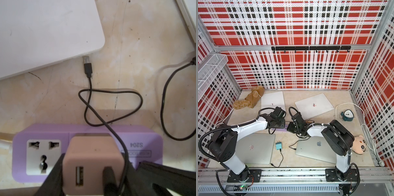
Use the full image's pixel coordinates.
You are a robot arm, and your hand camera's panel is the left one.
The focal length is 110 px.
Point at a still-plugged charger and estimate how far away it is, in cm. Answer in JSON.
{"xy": [91, 153], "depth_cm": 7.5}
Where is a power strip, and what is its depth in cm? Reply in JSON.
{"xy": [142, 140], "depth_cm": 11.7}
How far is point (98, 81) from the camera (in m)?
0.144
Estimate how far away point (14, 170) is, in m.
0.107
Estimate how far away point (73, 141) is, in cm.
9.3
